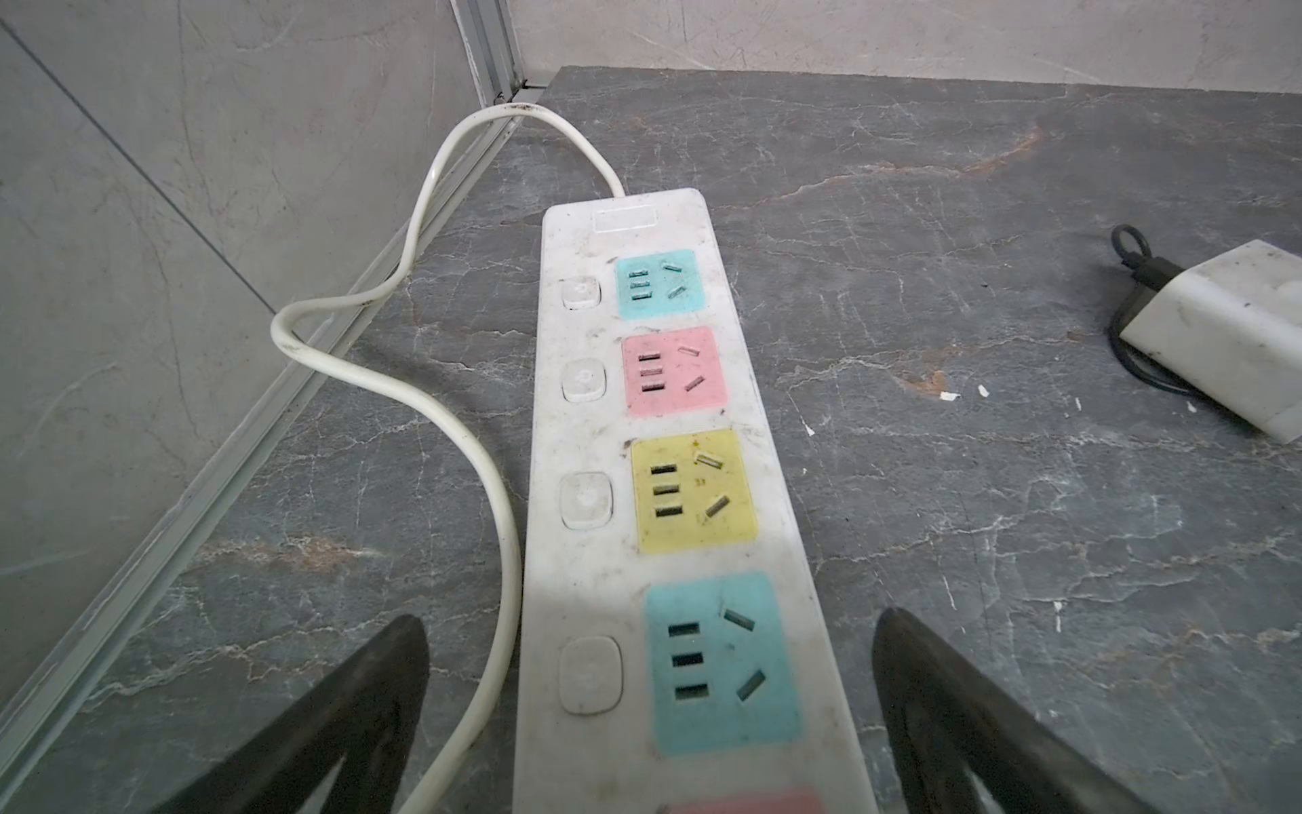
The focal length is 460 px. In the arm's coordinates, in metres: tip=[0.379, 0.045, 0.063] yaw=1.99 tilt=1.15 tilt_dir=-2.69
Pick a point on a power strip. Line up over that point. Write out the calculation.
Power strip: at (684, 710)
Going straight down, the gripper lands at: (655, 675)
Offset right in the image ~ 0.007 m
Offset up in the image ~ -0.007 m
Image right, in the arm's axes = (cos(yaw), sin(yaw)) = (cos(1.99), sin(1.99)) = (-0.407, 0.913)
Image up, in the arm's axes = (-sin(yaw), cos(yaw)) = (-0.913, -0.407)
Move = offset right * image right + offset up * image up = 0.007 * (-0.407, 0.913) + (-0.007) * (-0.913, -0.407) = (0.004, 0.009) m
New position = tip + move = (0.379, 0.045) + (0.004, 0.009) = (0.383, 0.054) m
Distance to move = sqrt(0.004**2 + 0.009**2) = 0.010 m
Already lined up (within 0.02 m)? 0.010 < 0.02, so yes
